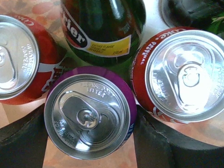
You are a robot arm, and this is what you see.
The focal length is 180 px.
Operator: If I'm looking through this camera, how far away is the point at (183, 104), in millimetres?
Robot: 109 millimetres
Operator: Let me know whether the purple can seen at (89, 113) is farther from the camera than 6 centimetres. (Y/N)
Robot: Y
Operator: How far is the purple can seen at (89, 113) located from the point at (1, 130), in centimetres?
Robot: 4.9 centimetres
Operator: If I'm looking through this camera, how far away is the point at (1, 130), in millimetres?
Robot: 86 millimetres
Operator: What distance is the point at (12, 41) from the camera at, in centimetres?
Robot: 10.6 centimetres
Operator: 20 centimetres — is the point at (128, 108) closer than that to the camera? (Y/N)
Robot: Y
